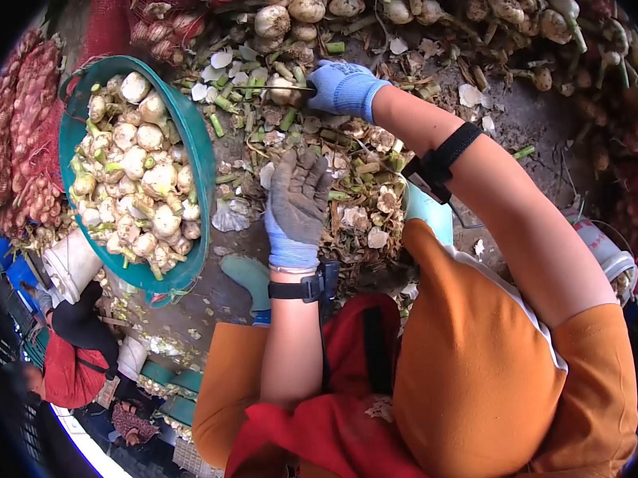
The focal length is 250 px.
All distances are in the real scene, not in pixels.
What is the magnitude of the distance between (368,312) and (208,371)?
0.350 metres

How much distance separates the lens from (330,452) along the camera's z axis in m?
0.144

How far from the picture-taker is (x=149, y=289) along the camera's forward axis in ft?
1.593

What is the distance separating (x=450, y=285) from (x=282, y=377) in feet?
0.766

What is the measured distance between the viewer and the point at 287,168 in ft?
1.006

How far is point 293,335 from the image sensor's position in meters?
0.302

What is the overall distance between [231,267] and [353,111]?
0.467 metres

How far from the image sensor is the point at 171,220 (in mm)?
343

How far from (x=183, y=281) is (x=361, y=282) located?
366 millimetres

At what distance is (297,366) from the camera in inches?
11.29

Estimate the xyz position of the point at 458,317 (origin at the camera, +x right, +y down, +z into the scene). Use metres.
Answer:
(0.100, 0.057, 0.150)

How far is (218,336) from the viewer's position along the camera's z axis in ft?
1.585

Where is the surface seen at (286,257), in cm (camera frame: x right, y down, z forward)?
(-4.1, 2.4, 31.1)

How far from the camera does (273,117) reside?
1.223ft

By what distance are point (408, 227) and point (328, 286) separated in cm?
14.4

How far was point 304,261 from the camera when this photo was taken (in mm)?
319

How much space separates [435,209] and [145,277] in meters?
0.663

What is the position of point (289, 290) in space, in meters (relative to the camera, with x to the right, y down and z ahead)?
(-0.038, 0.067, 0.314)
